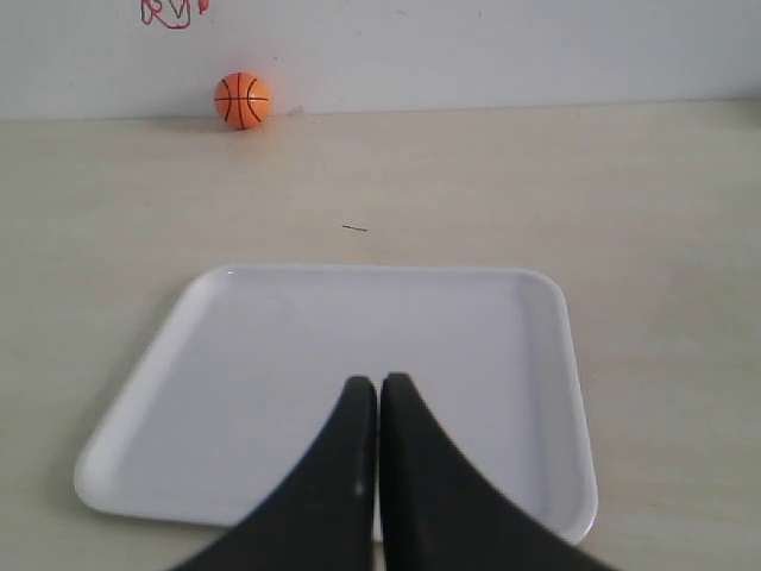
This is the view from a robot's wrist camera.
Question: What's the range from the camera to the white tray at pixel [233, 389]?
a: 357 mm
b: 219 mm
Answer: a

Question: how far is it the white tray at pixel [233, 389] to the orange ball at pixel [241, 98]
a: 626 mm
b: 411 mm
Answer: b

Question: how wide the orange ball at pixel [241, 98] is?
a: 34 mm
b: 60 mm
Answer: b

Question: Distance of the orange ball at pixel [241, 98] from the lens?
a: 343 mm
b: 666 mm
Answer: b

